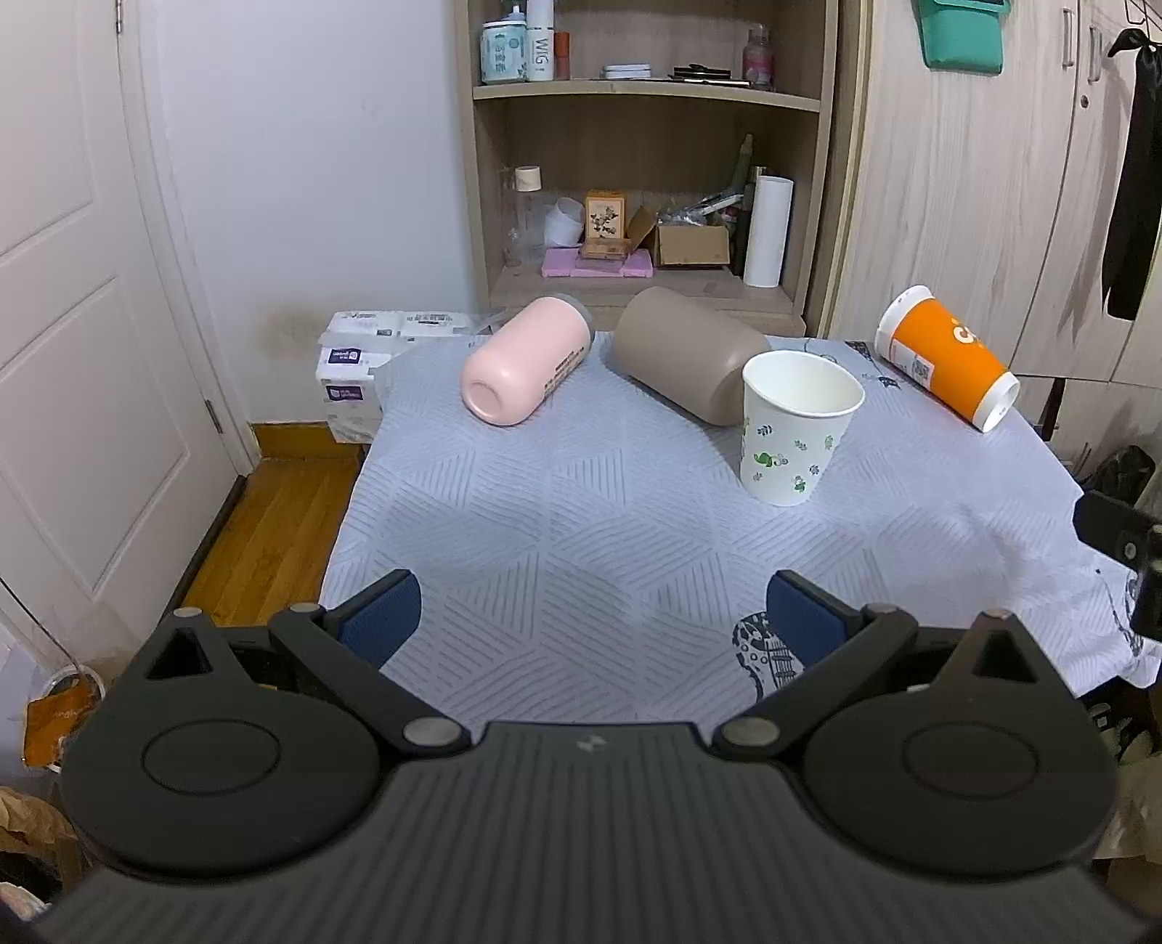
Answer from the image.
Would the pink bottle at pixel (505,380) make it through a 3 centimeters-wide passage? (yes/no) No.
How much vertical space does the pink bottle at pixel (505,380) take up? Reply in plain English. The pink bottle at pixel (505,380) stands 6.1 centimeters high.
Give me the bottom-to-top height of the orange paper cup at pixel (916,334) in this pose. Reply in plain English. The orange paper cup at pixel (916,334) rises 7.3 centimeters from the work surface.
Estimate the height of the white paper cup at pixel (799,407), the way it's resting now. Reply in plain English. The white paper cup at pixel (799,407) stands 7.8 centimeters high.
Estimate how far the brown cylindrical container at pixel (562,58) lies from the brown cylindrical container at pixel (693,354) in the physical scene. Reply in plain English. A string stretched from the brown cylindrical container at pixel (693,354) to the brown cylindrical container at pixel (562,58) would measure 54.8 centimeters.
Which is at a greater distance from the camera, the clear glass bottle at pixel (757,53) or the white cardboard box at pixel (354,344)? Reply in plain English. For the clear glass bottle at pixel (757,53) versus the white cardboard box at pixel (354,344), the deeper object is the white cardboard box.
